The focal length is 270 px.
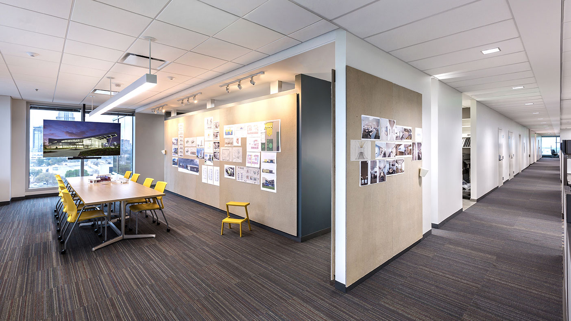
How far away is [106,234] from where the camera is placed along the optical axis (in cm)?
428

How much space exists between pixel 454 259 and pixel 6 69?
753cm

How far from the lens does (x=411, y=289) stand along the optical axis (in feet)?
9.40

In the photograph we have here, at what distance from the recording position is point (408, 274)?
3205 mm

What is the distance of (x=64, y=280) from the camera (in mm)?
3023

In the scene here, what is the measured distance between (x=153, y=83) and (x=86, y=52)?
117cm

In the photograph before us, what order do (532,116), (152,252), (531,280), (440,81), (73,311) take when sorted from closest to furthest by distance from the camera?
(73,311)
(531,280)
(152,252)
(440,81)
(532,116)

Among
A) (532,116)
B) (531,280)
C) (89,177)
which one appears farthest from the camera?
(532,116)

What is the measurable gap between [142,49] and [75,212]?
8.69 ft

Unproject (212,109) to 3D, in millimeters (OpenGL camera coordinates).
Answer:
(-1740, 1210, -6305)

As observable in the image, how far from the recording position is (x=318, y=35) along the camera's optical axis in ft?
10.1

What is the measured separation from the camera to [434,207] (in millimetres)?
4922

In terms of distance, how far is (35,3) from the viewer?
93.0 inches

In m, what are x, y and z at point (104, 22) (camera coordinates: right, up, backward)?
(-1.86, 1.42, -2.73)

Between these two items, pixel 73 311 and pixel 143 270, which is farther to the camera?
pixel 143 270

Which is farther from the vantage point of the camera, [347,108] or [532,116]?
[532,116]

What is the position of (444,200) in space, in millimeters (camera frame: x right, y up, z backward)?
(3120, -785, -5211)

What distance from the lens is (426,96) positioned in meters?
4.45

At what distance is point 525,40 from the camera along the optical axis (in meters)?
2.96

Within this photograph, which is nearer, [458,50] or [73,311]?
[73,311]

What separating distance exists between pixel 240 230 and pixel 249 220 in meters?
0.35

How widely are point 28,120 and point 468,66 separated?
10636mm

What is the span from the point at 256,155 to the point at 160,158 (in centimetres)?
628
